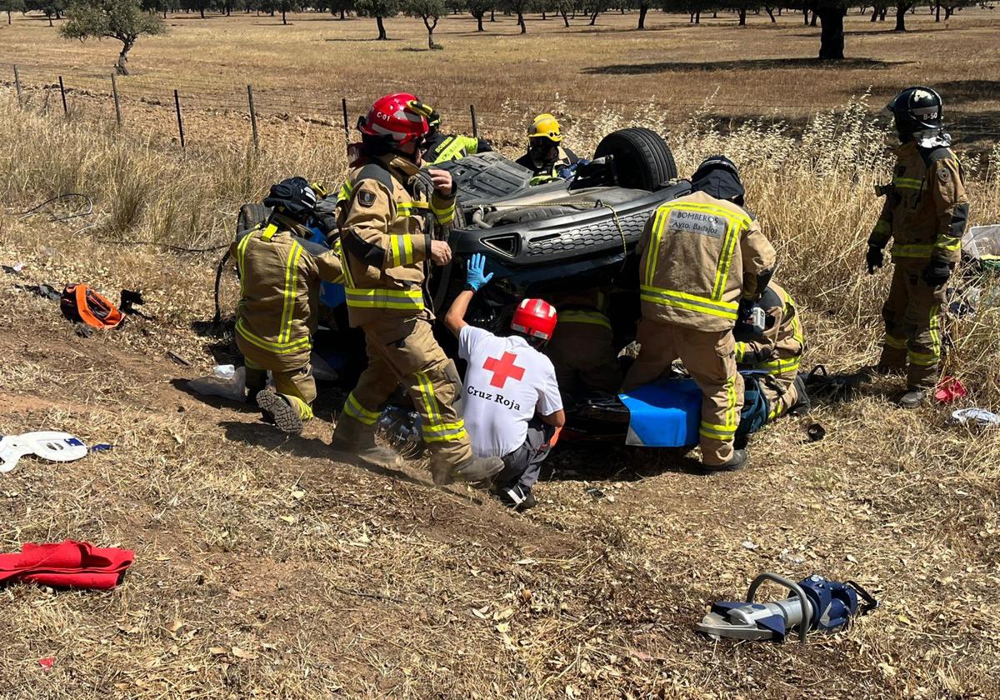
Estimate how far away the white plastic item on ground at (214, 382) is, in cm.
614.5
